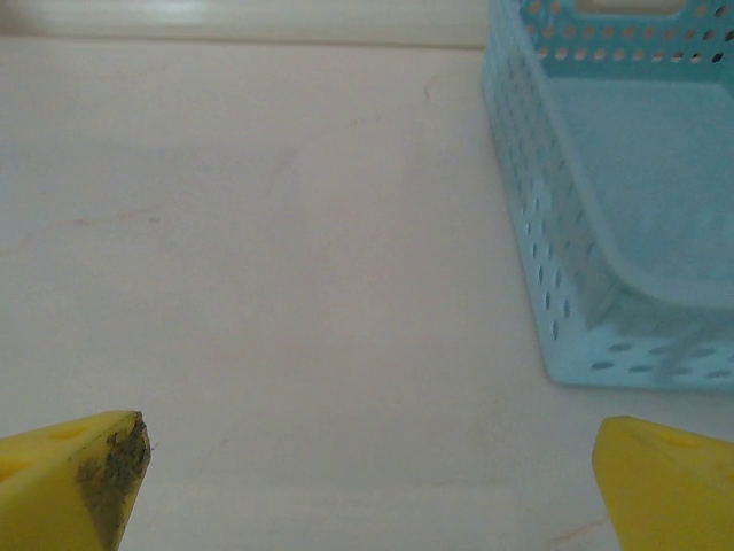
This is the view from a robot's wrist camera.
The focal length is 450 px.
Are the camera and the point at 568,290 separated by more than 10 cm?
yes
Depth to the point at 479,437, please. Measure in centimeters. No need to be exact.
It's roughly 18 cm from the lens.
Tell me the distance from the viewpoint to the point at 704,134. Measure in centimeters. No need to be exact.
The depth is 31 cm.
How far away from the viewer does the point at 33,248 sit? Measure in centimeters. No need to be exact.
The camera is 25 cm from the point at 33,248.
